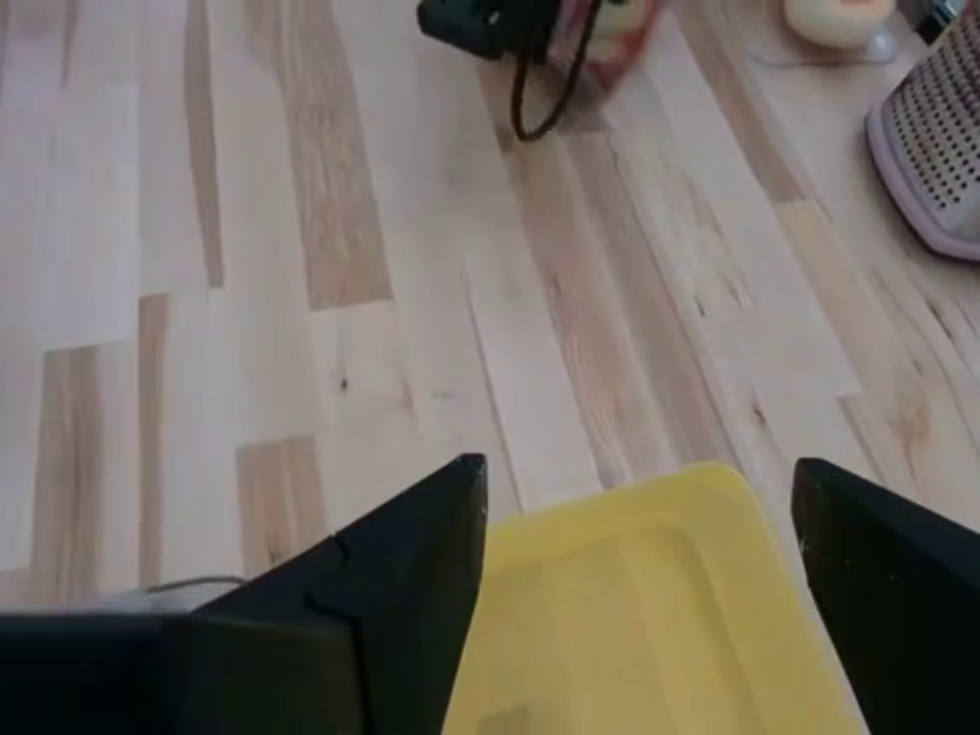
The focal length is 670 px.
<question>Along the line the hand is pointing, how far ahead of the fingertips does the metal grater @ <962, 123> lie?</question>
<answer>353 mm</answer>
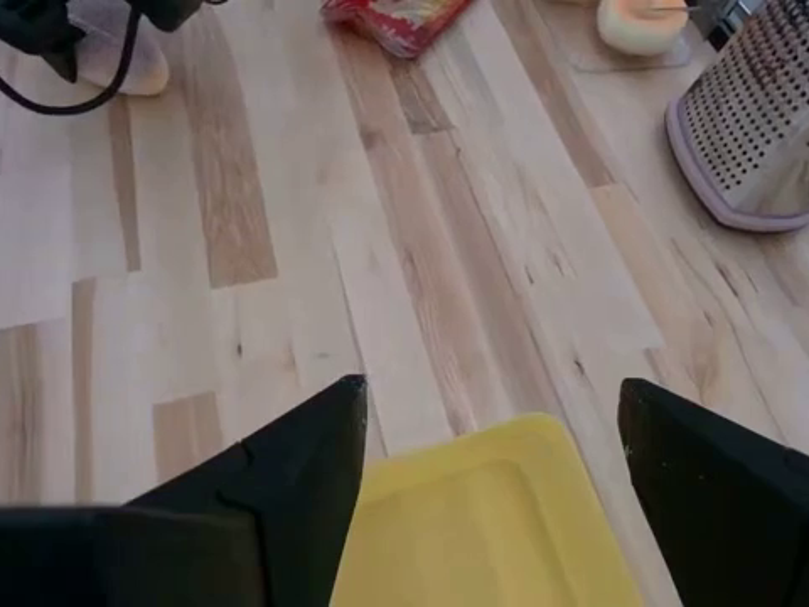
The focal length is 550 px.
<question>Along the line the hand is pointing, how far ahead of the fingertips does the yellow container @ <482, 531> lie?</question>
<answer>165 mm</answer>
